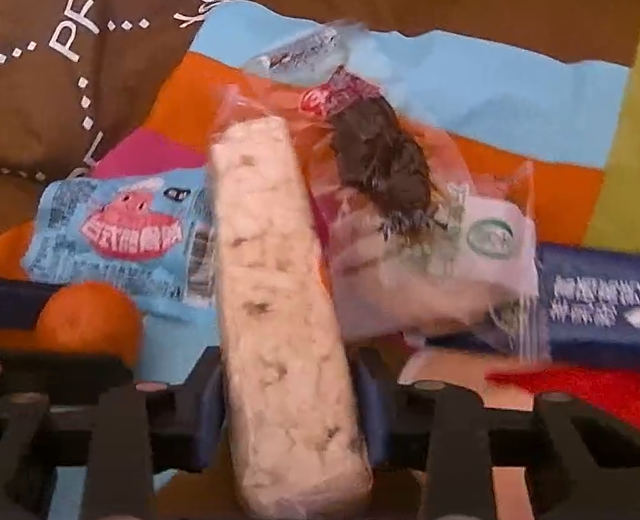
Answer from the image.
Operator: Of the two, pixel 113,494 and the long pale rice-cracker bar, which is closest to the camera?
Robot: Pixel 113,494.
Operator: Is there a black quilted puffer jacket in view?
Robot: No.
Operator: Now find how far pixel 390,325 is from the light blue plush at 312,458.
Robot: Light blue plush not found.
